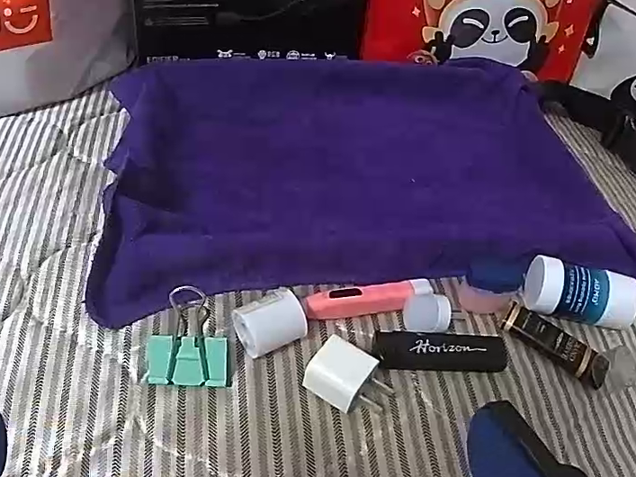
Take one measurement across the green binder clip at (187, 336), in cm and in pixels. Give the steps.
Physical size ≈ 3.6 cm
Endpoints: (153, 336), (222, 336)
Apparent size = 222 − 153 = 69 px
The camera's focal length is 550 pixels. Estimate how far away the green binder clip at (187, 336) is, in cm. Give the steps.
Distance = focal length × physical size ÷ apparent size = 550 × 3.6 ÷ 69 = 28.7 cm
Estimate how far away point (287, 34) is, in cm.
47.1
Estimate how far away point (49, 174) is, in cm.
39.9
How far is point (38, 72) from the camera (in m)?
0.416
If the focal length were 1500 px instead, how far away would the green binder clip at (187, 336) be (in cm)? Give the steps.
Distance = focal length × physical size ÷ apparent size = 1500 × 3.6 ÷ 69 = 78.3 cm
